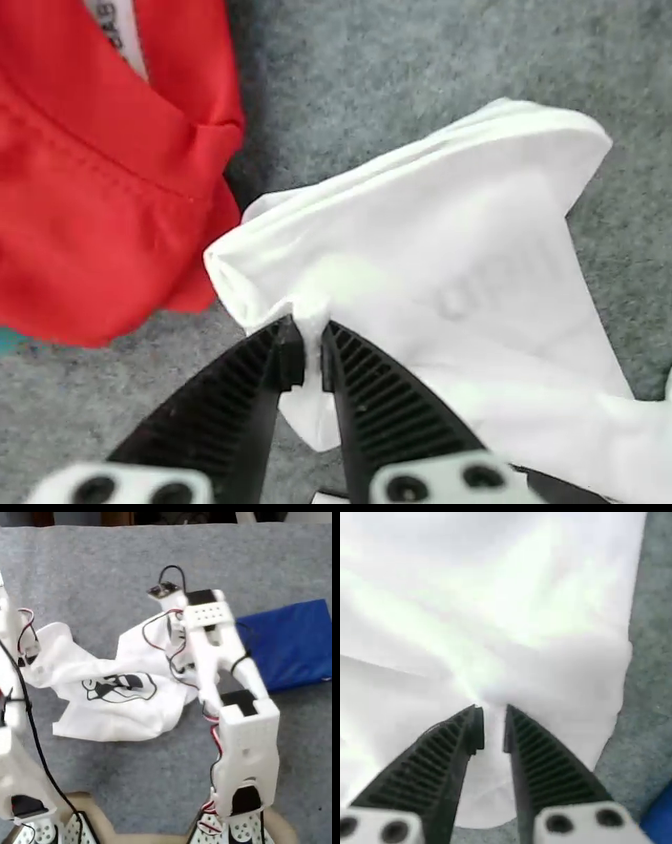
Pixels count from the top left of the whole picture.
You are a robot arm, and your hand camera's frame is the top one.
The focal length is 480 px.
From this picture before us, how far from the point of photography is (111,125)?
0.104 meters

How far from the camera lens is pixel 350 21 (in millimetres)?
138

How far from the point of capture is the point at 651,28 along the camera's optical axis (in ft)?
0.459

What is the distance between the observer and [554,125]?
0.131 meters

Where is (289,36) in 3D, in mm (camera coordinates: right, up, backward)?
(-11, 61, -139)

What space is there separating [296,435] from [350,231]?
8.7 centimetres

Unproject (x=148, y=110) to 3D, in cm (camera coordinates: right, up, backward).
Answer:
(-3.9, 3.0, -10.6)

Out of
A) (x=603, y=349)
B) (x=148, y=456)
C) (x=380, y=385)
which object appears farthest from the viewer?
(x=603, y=349)

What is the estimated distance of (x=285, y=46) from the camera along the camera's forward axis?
14.0cm

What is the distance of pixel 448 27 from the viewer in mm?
139

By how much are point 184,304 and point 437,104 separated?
0.099 meters

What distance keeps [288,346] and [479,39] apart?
0.338 ft

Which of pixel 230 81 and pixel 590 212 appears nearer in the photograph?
pixel 230 81

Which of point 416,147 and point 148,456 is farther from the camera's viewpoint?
point 416,147

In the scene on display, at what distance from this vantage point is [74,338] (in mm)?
133

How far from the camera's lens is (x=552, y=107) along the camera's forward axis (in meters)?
0.146

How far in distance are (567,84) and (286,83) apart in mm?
85

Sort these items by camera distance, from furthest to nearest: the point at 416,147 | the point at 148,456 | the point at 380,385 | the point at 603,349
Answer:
the point at 603,349 → the point at 416,147 → the point at 380,385 → the point at 148,456

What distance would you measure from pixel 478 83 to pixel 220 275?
95 mm

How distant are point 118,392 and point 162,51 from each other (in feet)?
0.405

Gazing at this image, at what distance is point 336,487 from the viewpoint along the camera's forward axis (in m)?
0.189

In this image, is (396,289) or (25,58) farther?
(396,289)

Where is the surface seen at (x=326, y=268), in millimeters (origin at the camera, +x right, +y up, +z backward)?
(0, -7, -149)
